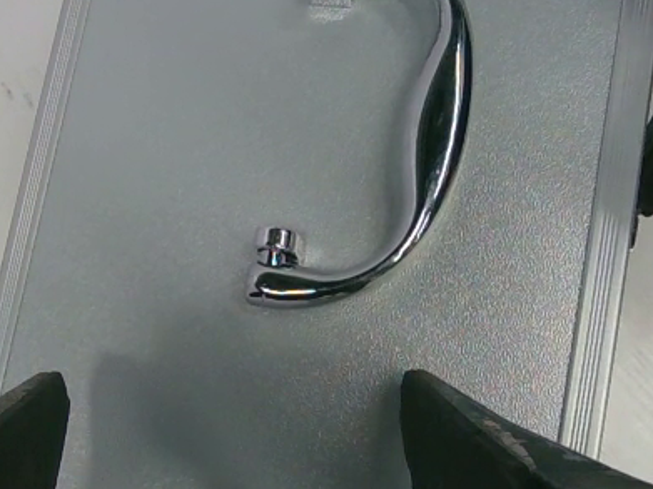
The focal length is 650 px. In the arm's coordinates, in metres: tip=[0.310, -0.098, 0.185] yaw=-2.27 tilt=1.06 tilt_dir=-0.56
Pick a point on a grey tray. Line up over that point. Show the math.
Grey tray: at (236, 478)
Where the gripper would land: (240, 386)
Offset right in the image ≈ -0.001 m
Offset up in the image ≈ -0.022 m
Image right, in the arm's axes = (cos(yaw), sin(yaw)) = (cos(-2.27), sin(-2.27)) = (-0.644, -0.765)
Image up, in the arm's axes = (-sin(yaw), cos(yaw)) = (0.765, -0.644)
Move = offset right × image right + offset up × image up = -0.001 × (-0.644, -0.765) + (-0.022) × (0.765, -0.644) = (-0.016, 0.015) m
Target = tip + move = (0.310, -0.098) + (-0.016, 0.015) = (0.294, -0.083) m
Length of the move = √((-0.016)² + 0.015²) = 0.022 m
Lined up before moving (within 0.02 m)? 0.022 ≥ 0.02, so no
